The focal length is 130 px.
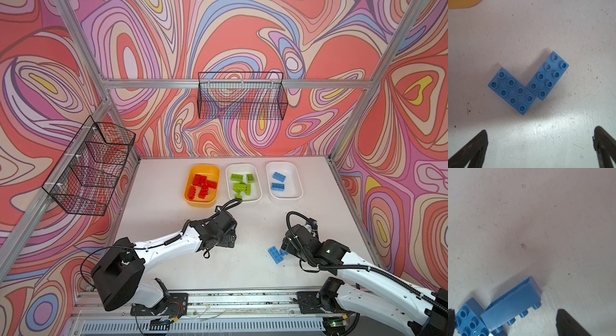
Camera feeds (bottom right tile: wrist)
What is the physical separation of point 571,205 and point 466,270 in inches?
5.98

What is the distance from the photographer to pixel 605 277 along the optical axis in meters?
0.157

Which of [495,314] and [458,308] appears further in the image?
[458,308]

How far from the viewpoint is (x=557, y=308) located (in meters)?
0.161

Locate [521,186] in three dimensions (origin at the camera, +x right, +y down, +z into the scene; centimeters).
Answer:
(-1.5, -7.7, 15.9)

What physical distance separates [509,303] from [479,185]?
0.477ft

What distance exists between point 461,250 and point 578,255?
5.79 inches

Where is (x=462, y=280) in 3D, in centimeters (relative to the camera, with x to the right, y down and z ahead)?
(-9.6, 3.7, 16.6)

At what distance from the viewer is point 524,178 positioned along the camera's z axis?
6.25 inches

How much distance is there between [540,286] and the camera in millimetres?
162

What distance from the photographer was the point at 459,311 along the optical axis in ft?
0.483

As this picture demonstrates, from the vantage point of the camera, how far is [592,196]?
6.15 inches

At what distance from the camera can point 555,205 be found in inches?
6.23

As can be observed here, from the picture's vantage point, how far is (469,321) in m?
0.148

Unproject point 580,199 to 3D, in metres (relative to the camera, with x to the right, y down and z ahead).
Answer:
(0.052, -0.056, 0.157)

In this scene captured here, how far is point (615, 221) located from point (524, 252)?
3.96 inches

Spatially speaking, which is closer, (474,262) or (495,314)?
(495,314)

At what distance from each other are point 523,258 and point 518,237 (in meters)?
0.024

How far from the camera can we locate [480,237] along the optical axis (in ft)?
0.535

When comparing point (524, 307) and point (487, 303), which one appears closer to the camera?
point (524, 307)

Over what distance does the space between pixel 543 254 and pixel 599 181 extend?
9.6 centimetres
